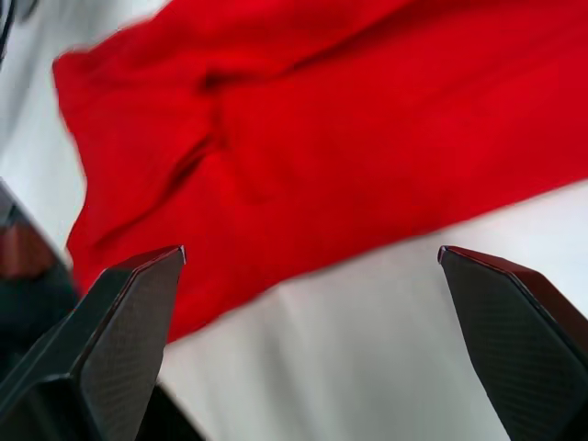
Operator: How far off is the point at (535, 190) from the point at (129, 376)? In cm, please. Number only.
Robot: 12.8
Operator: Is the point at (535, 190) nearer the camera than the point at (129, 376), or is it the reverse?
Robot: point at (129, 376)
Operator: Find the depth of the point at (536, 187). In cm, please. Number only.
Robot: 11.9
